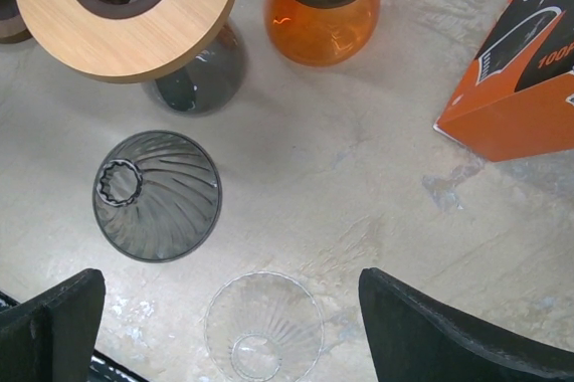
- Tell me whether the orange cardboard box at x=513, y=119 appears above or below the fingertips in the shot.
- Above.
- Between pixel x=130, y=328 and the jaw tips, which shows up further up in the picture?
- The jaw tips.
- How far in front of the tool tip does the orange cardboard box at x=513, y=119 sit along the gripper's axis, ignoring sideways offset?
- Roughly 5.3 in.
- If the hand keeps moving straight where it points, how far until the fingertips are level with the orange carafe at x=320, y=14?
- Roughly 8.0 in.
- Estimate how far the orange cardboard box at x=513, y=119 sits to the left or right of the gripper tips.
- Right: 6.6 in.
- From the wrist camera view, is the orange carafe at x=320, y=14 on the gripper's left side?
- No.
